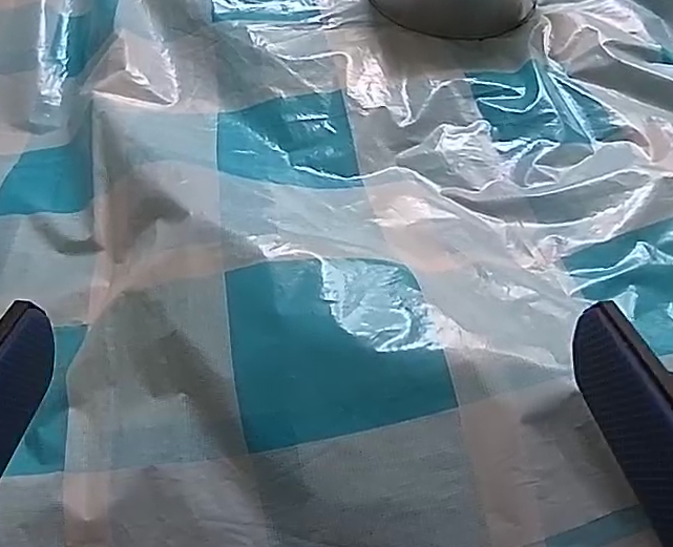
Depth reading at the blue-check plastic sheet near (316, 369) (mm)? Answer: Maybe 175 millimeters.
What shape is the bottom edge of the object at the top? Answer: Curved, like a rounded base.
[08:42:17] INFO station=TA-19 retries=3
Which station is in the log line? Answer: TA-19
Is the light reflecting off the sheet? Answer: Yes, in bright glossy glints.
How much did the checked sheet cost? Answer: The photo can't tell me what the sheet cost.
